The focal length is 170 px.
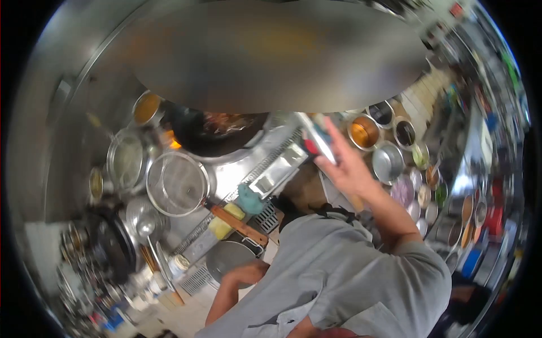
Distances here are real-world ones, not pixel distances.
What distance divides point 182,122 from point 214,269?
81.2 cm

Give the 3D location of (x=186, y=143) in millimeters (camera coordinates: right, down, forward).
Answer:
(-349, -107, 658)

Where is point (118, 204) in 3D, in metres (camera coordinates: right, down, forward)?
(-0.904, 0.210, 0.717)

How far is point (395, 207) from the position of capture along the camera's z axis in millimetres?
305

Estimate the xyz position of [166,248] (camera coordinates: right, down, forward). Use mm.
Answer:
(-559, 426, 740)

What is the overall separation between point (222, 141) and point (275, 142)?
0.999ft

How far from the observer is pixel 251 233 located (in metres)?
0.60

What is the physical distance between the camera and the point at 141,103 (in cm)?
67.3

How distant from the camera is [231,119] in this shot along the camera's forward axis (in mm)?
702

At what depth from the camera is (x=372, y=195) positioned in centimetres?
30.6

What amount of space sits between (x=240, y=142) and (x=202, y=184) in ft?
0.84

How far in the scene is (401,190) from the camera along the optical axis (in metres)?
0.65

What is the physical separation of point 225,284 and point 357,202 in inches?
15.72

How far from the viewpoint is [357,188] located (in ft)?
1.00

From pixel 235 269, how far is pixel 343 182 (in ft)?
1.16

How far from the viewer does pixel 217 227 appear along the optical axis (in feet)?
2.14

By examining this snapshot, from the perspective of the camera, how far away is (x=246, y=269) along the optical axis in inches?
16.01

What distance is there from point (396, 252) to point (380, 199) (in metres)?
0.13
